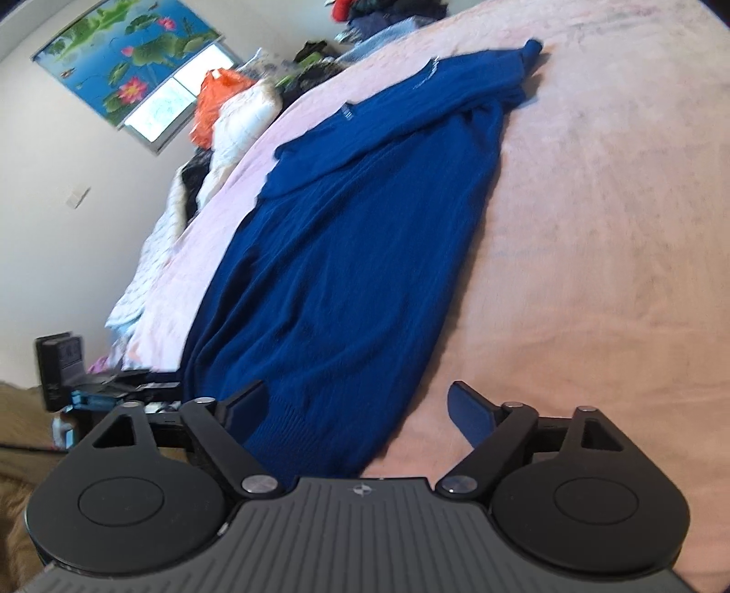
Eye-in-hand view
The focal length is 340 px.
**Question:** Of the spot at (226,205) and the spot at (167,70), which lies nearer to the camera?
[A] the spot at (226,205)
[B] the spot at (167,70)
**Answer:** A

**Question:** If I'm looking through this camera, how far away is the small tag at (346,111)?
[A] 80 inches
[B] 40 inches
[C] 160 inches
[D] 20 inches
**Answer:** D

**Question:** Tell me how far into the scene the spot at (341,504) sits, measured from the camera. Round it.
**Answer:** 2 inches

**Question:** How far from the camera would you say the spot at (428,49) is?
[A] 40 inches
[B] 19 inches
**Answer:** B

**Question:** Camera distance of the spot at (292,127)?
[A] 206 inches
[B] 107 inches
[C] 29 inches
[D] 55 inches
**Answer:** C

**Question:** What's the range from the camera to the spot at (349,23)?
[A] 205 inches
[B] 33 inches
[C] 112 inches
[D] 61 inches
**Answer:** D

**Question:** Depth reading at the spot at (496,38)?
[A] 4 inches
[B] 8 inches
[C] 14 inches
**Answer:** C

